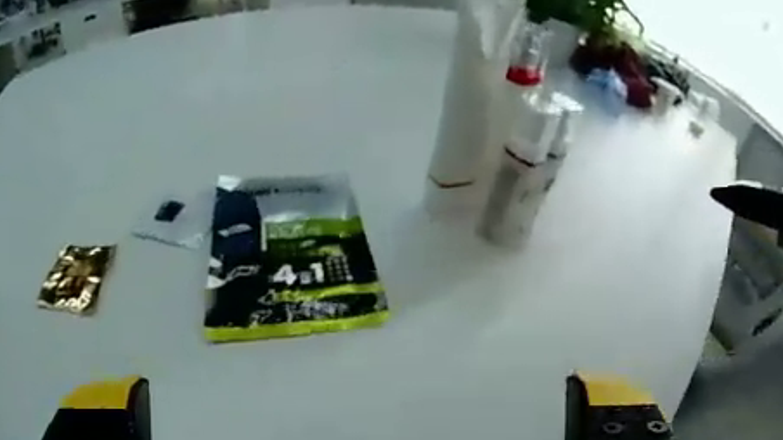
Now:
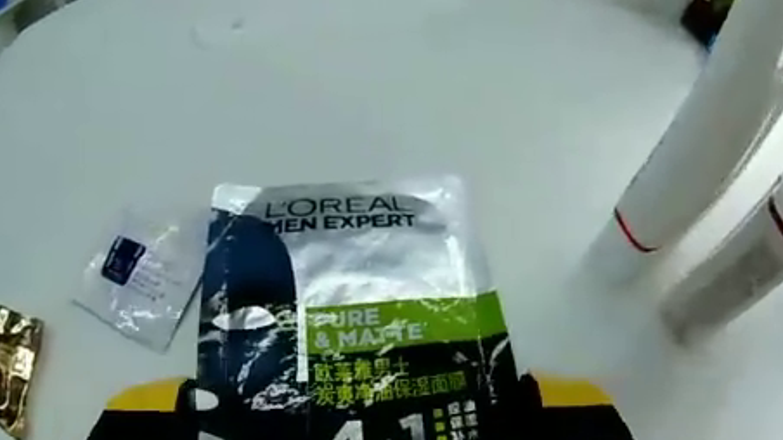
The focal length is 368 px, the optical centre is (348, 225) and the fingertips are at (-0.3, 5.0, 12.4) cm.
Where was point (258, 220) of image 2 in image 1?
[242, 192]
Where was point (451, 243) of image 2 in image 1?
[340, 198]
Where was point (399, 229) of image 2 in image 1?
[314, 193]
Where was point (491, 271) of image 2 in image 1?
[359, 209]
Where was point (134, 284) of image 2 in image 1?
[179, 222]
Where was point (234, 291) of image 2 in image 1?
[229, 220]
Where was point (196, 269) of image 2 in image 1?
[209, 213]
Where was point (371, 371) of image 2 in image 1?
[296, 245]
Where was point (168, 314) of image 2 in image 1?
[197, 233]
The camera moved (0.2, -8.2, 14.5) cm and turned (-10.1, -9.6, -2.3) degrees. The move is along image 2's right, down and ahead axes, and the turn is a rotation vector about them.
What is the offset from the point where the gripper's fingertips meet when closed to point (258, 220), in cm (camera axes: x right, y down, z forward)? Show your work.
Same point in image 1: (242, 192)
Lens distortion: small
Without the rotation = (242, 192) rotated by (10.1, 9.6, 2.3) degrees = (307, 124)
Shift in y = 124 - 220 = -96 px
Pixels from centre = 124 - 225 = -101 px
Depth = (focal length * move down - pixels from centre * move ahead) / shift = (368 * (-8.2) - (-101) * 14.5) / (-96) = (-3017.6 - (-1464.5)) / (-96) = -1553.1 / (-96) = 16.2 cm
Right of the camera = (x - centre x) * depth / focal length = (258 - 348) * 16.2 / 368 = -4.0 cm
Down from the camera = (y - centre y) * depth / focal length = (220 - 225) * 16.2 / 368 = -0.2 cm
Offset = (right, down, depth) - fingertips = (-4.0, -0.2, 16.2) - (-0.3, 5.0, 12.4) = (-3.7, -5.2, 3.8) cm
Between the fingers? no
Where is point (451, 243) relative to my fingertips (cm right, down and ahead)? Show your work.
Same point in image 1: (340, 198)
Lens distortion: small
Without the rotation = (340, 198) rotated by (10.1, 9.6, 2.3) degrees = (405, 131)
Shift in y = 131 - 243 = -112 px
Pixels from centre = 131 - 225 = -94 px
Depth = (focal length * move down - pixels from centre * move ahead) / shift = (368 * (-8.2) - (-94) * 14.5) / (-112) = (-3017.6 - (-1363)) / (-112) = -1654.6 / (-112) = 14.8 cm
Right of the camera = (x - centre x) * depth / focal length = (451 - 348) * 14.8 / 368 = 4.1 cm
Down from the camera = (y - centre y) * depth / focal length = (243 - 225) * 14.8 / 368 = 0.7 cm
Offset = (right, down, depth) - fingertips = (4.1, 0.7, 14.8) - (-0.3, 5.0, 12.4) = (4.4, -4.3, 2.4) cm
Between the fingers? no
